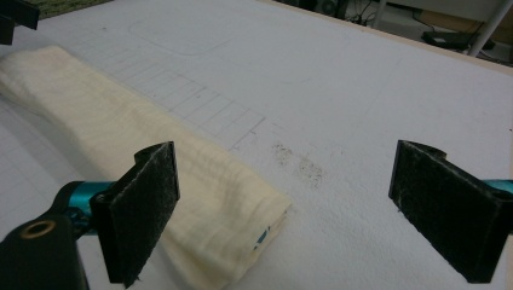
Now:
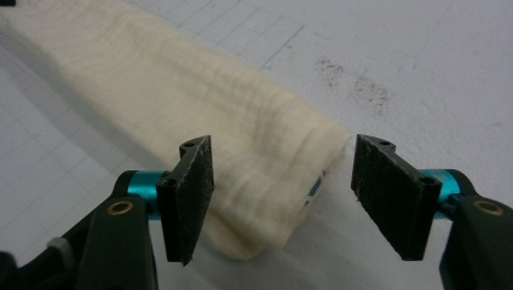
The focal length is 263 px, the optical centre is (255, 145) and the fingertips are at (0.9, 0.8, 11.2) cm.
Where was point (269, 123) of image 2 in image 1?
[234, 192]
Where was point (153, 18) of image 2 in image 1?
[152, 106]
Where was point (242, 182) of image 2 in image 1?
[213, 234]
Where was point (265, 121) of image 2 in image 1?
[232, 190]
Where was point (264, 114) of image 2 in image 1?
[231, 185]
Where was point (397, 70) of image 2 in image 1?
[330, 155]
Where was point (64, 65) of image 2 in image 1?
[84, 140]
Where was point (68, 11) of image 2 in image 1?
[84, 94]
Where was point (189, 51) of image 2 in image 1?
[179, 135]
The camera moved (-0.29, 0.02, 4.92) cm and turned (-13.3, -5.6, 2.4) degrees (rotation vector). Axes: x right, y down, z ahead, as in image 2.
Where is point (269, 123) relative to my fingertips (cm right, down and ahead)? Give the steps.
Same point in image 1: (234, 192)
Lens distortion: small
With the camera's turn undone = (234, 192) rotated by (13.3, 5.6, -2.4) degrees = (261, 131)
Parallax in x = 261 − 269 = -8 px, too small to triangulate
Estimated depth ≈ 11.7 cm
Right of the camera = (x − centre x) × depth / focal length = (269 − 255) × 11.7 / 263 = 0.6 cm
Down from the camera = (y − centre y) × depth / focal length = (123 − 145) × 11.7 / 263 = -1.0 cm
Offset = (right, down, depth) − fingertips = (0.6, -1.0, 11.7) − (0.9, 0.8, 11.2) = (-0.3, -1.8, 0.5) cm
Would the fingertips close on that exact spot? maybe
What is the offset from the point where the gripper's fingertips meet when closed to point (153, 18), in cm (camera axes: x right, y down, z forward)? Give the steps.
Same point in image 1: (152, 106)
Lens distortion: small
With the camera's turn undone = (152, 106) rotated by (13.3, 5.6, -2.4) degrees = (173, 47)
Parallax in y = 47 − 18 = 29 px
Pixels from centre = 47 − 145 = -98 px
Depth = (focal length × move down − pixels from centre × move ahead) / parallax = (263 × 0.02 − (-98) × 4.92) / 29 = (5.26 − (-482.16)) / 29 = 487.42 / 29 = 16.8 cm
Right of the camera = (x − centre x) × depth / focal length = (153 − 255) × 16.8 / 263 = -6.5 cm
Down from the camera = (y − centre y) × depth / focal length = (18 − 145) × 16.8 / 263 = -8.1 cm
Offset = (right, down, depth) − fingertips = (-6.5, -8.1, 16.8) − (0.9, 0.8, 11.2) = (-7.4, -8.9, 5.6) cm
Would the fingertips close on that exact spot? no
